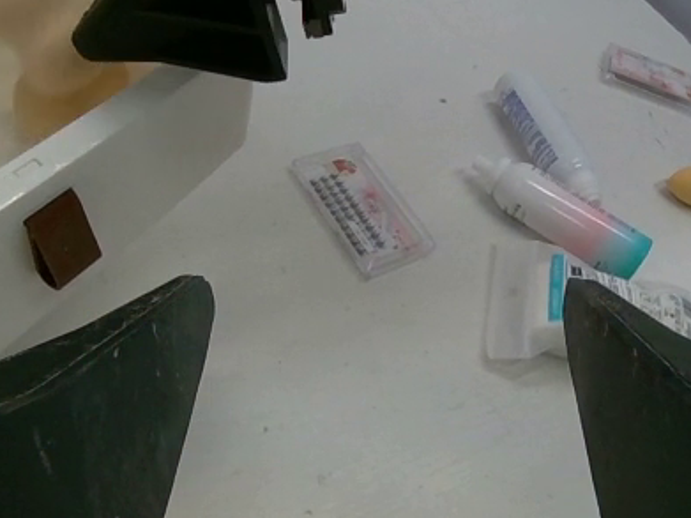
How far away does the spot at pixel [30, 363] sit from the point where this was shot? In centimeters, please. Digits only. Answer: 10.0
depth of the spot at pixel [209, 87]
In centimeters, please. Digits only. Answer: 29.5
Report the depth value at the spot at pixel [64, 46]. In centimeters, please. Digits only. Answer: 28.0
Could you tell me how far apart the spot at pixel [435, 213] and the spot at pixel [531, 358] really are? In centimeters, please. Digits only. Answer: 14.1
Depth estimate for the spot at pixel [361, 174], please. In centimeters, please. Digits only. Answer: 57.2
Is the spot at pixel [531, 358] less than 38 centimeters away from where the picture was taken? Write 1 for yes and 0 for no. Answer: 0
